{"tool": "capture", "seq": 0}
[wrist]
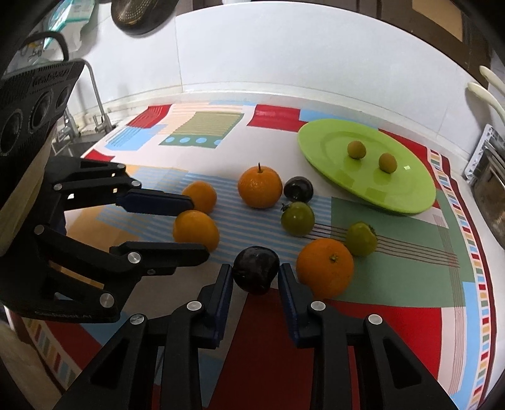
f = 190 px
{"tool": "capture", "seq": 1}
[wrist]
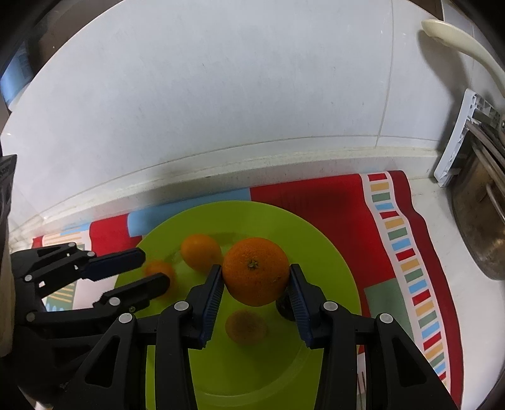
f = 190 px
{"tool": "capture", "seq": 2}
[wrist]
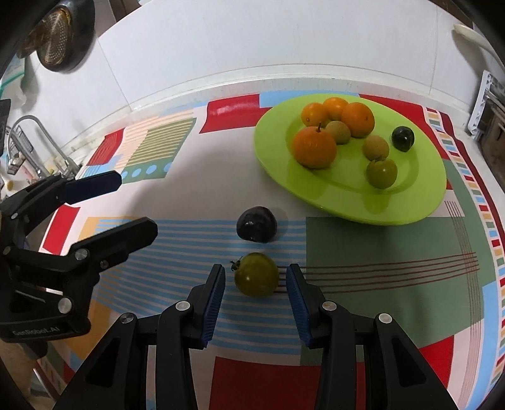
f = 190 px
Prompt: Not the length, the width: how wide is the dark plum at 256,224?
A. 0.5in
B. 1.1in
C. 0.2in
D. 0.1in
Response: B

